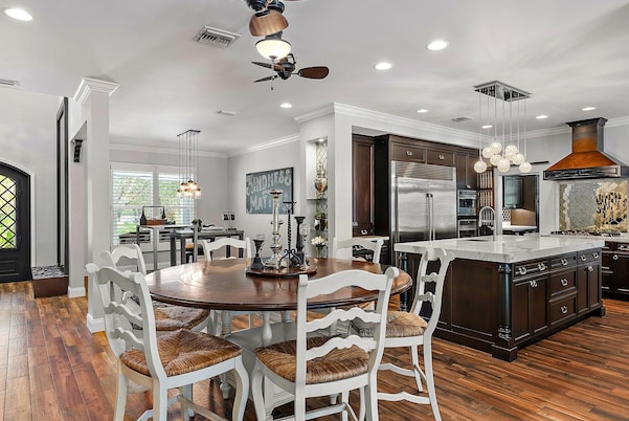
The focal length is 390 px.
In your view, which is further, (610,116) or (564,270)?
(610,116)

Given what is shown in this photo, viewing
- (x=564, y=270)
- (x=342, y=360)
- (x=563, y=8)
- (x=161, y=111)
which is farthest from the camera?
(x=161, y=111)

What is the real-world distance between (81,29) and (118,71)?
0.93 m

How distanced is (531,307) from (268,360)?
2.76 meters

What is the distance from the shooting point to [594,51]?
3.46 meters

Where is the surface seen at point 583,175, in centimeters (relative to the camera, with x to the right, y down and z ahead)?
(402, -53, 597)

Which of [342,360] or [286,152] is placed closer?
[342,360]

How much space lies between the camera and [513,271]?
3.36 meters

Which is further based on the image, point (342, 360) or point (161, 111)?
point (161, 111)

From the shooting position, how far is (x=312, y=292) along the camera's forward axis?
162cm

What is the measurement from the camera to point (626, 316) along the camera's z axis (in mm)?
4719

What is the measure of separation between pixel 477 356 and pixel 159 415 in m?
2.70

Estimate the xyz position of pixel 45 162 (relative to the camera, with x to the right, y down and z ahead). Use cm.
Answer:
(-488, -86, 709)

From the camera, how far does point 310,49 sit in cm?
336

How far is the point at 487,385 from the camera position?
2.83 m

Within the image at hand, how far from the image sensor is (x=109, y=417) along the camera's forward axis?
94.2 inches

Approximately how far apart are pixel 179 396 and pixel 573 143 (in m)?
6.71

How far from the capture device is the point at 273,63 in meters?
2.62

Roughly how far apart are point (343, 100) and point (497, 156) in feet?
6.24

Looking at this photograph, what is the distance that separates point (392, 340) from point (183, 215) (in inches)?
299

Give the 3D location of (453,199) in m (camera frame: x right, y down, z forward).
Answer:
(2.39, -0.19, 6.82)

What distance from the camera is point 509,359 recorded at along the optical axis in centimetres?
328

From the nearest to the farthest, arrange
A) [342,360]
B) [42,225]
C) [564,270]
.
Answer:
[342,360] < [564,270] < [42,225]
